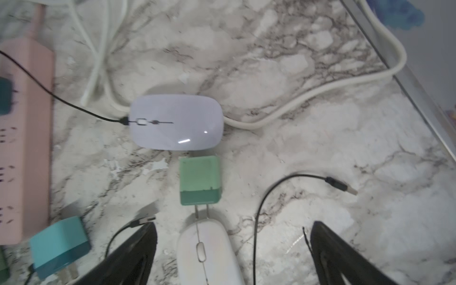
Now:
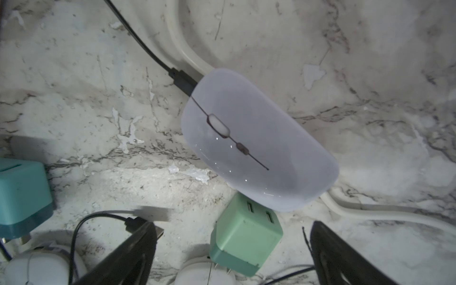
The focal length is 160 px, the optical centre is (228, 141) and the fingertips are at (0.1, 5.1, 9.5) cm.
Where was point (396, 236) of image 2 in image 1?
[315, 116]
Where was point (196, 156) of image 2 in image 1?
[153, 155]
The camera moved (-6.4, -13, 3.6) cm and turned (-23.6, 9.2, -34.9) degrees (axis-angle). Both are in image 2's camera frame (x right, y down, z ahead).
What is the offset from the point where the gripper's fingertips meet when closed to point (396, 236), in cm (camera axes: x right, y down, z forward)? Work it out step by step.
In image 1: (315, 116)
Lens distortion: small
With the camera's turn undone = (315, 116) rotated by (23.6, -9.2, 34.9) degrees = (309, 101)
Parallax in y = 101 - 236 = -135 px
Pixels from centre = 101 - 141 = -40 px
Depth = (focal length × move down - pixels from centre × move ahead) / parallax = (160 × (-13) - (-40) × 3.6) / (-135) = (-2080 - (-144)) / (-135) = -1936 / (-135) = 14.3 cm
Right of the camera ≈ 15.0 cm
Down from the camera ≈ 7.9 cm
Offset = (right, down, depth) - fingertips = (15.0, 7.9, 14.3) - (0.1, 5.1, 9.5) = (14.9, 2.8, 4.8) cm
Between the fingers? no
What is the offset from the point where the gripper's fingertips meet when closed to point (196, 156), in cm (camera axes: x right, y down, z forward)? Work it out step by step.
In image 1: (153, 155)
Lens distortion: small
With the camera's turn undone = (153, 155) rotated by (23.6, -9.2, 34.9) degrees = (138, 23)
Parallax in y = 23 - 156 = -133 px
Pixels from centre = 23 - 141 = -118 px
Depth = (focal length × move down - pixels from centre × move ahead) / parallax = (160 × (-13) - (-118) × 3.6) / (-133) = (-2080 - (-424.8)) / (-133) = -1655.2 / (-133) = 12.4 cm
Right of the camera = (x - centre x) × depth / focal length = (196 - 228) × 12.4 / 160 = -2.5 cm
Down from the camera = (y - centre y) × depth / focal length = (156 - 141) × 12.4 / 160 = 1.2 cm
Offset = (right, down, depth) - fingertips = (-2.5, 1.2, 12.4) - (0.1, 5.1, 9.5) = (-2.6, -3.9, 2.9) cm
Between the fingers? no
